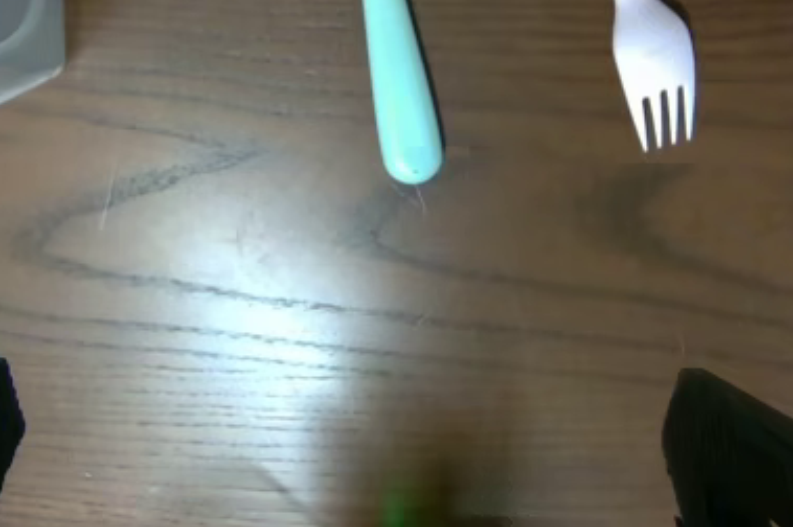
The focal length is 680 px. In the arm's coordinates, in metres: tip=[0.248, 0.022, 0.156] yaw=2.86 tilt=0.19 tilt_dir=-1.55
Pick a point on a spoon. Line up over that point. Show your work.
Spoon: pixel (409, 143)
Going straight down, the gripper lands at: (359, 152)
Error right in the picture ≈ 0.018 m
Error up in the picture ≈ 0.005 m
Picture right, in the arm's axes = (cos(yaw), sin(yaw)) = (cos(2.86), sin(2.86)) = (-0.961, 0.278)
Picture up, in the arm's axes = (-sin(yaw), cos(yaw)) = (-0.278, -0.961)
Move = error right × picture right + error up × picture up = 0.018 × (-0.961, 0.278) + 0.005 × (-0.278, -0.961) = (-0.019, 0.000) m
Target = tip + move = (0.248, 0.022) + (-0.019, 0.000) = (0.229, 0.022) m
Length of the move = √((-0.019)² + 0.000²) = 0.019 m
Lined up to begin with (within 0.02 m)? 0.019 < 0.02, so yes
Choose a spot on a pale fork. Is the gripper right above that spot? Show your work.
Pale fork: pixel (655, 47)
Going straight down, the gripper lands at: (359, 152)
Error right in the picture ≈ 0.101 m
Error up in the picture ≈ 0.042 m
Picture right, in the arm's axes = (cos(yaw), sin(yaw)) = (cos(2.86), sin(2.86)) = (-0.961, 0.278)
Picture up, in the arm's axes = (-sin(yaw), cos(yaw)) = (-0.278, -0.961)
Move = error right × picture right + error up × picture up = 0.101 × (-0.961, 0.278) + 0.042 × (-0.278, -0.961) = (-0.109, -0.012) m
Target = tip + move = (0.248, 0.022) + (-0.109, -0.012) = (0.139, 0.010) m
Length of the move = √((-0.109)² + (-0.012)²) = 0.110 m
Lined up (within 0.02 m)? 0.110 ≥ 0.02, so no
